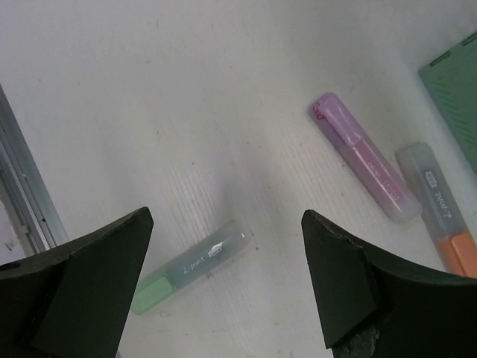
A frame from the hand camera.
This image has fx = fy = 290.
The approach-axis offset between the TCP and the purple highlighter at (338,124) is 9.5 cm.
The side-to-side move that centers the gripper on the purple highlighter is 8.3 cm to the right.
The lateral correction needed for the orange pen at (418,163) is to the right.
